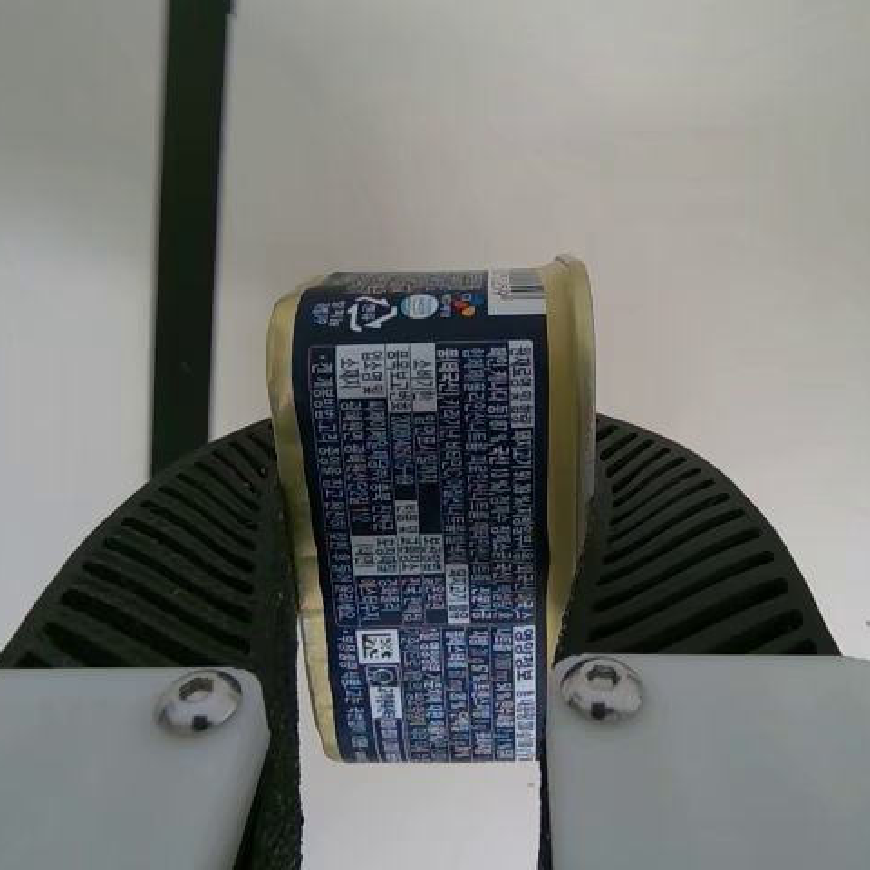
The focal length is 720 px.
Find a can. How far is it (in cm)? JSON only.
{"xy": [432, 394], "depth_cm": 9.9}
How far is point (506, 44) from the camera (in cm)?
23.0
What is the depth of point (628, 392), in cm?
24.6
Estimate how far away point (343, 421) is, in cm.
10.0
